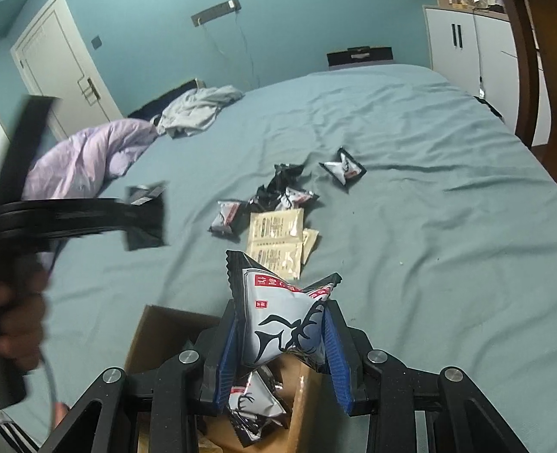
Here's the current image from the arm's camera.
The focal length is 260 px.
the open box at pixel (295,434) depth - 13.7 cm
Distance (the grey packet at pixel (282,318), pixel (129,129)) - 93.3 cm
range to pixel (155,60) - 151.9 cm
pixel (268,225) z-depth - 35.2 cm
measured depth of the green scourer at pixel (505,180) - no green scourer in view
